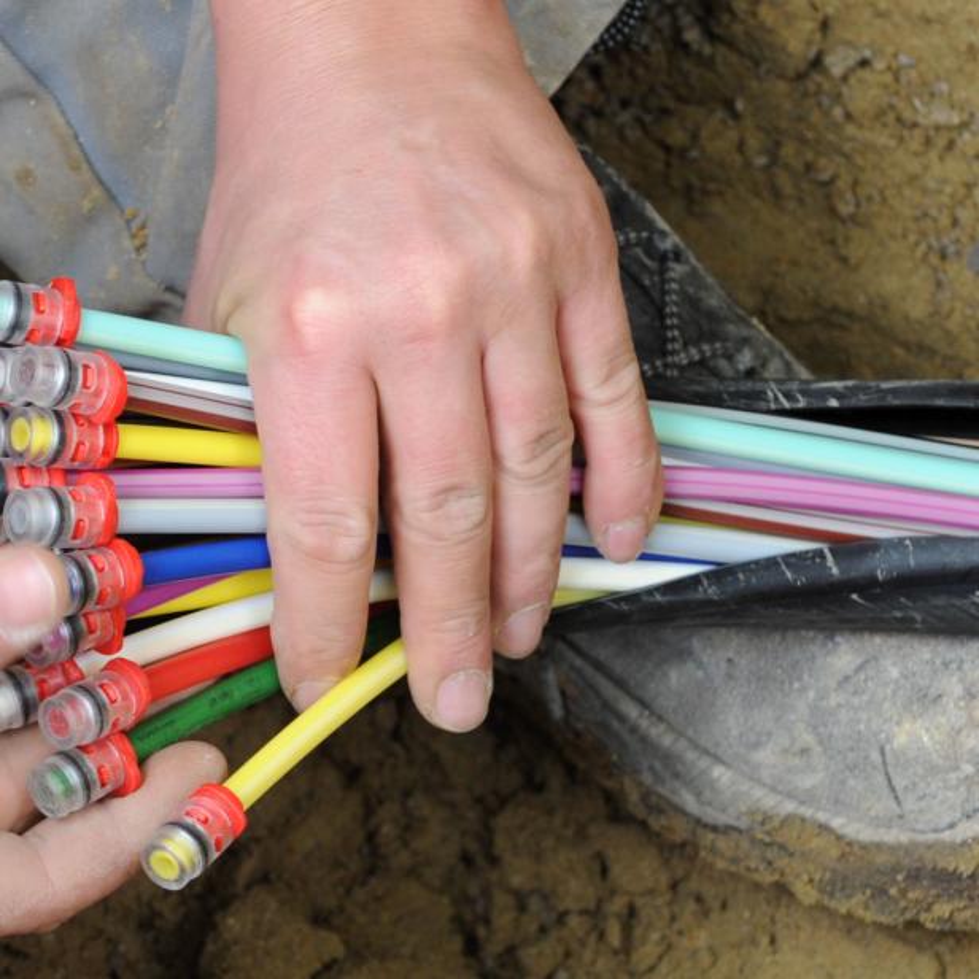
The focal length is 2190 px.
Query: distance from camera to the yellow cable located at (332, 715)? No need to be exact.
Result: 42 centimeters
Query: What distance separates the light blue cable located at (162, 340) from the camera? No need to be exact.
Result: 42 centimeters
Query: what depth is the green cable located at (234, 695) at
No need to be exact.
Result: 44 centimeters
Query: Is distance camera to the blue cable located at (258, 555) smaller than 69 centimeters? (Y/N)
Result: Y
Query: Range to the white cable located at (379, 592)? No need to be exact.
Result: 44 centimeters
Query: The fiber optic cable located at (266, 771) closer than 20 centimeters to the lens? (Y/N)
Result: N
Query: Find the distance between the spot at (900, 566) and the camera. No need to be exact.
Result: 46 centimeters
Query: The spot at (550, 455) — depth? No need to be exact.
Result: 42 centimeters
